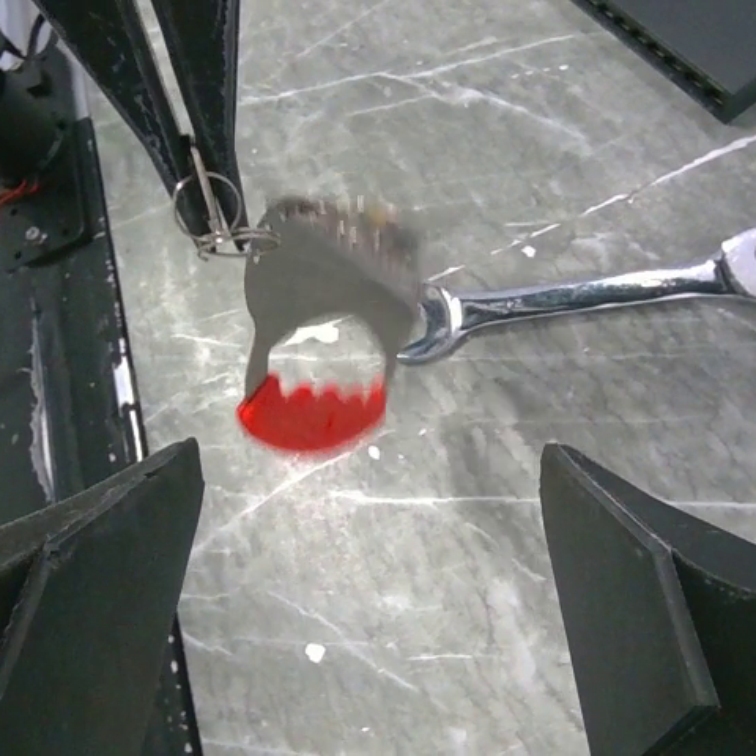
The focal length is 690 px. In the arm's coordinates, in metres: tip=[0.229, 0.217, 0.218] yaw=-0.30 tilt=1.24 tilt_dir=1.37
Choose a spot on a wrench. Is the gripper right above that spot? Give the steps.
Wrench: at (726, 274)
Spot straight below the gripper: (501, 557)
Gap right in the image ≈ 0.123 m
Gap up in the image ≈ 0.135 m
Image right, in the arm's axes = (cos(yaw), sin(yaw)) = (cos(-0.30), sin(-0.30)) = (0.955, -0.296)
Image up, in the arm's axes = (-sin(yaw), cos(yaw)) = (0.296, 0.955)
Move = gap right × image right + gap up × image up = 0.123 × (0.955, -0.296) + 0.135 × (0.296, 0.955) = (0.157, 0.093) m
Goal = tip + move = (0.229, 0.217) + (0.157, 0.093) = (0.386, 0.310) m
Length of the move = √(0.157² + 0.093²) = 0.182 m
Lined up (within 0.02 m)? 0.182 ≥ 0.02, so no
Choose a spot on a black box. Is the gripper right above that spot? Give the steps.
Black box: at (726, 46)
Spot straight below the gripper: (501, 557)
Gap right in the image ≈ 0.139 m
Gap up in the image ≈ 0.262 m
Image right, in the arm's axes = (cos(yaw), sin(yaw)) = (cos(-0.30), sin(-0.30)) = (0.955, -0.296)
Image up, in the arm's axes = (-sin(yaw), cos(yaw)) = (0.296, 0.955)
Move = gap right × image right + gap up × image up = 0.139 × (0.955, -0.296) + 0.262 × (0.296, 0.955) = (0.210, 0.209) m
Goal = tip + move = (0.229, 0.217) + (0.210, 0.209) = (0.439, 0.426) m
Length of the move = √(0.210² + 0.209²) = 0.296 m
Lined up (within 0.02 m)? 0.296 ≥ 0.02, so no
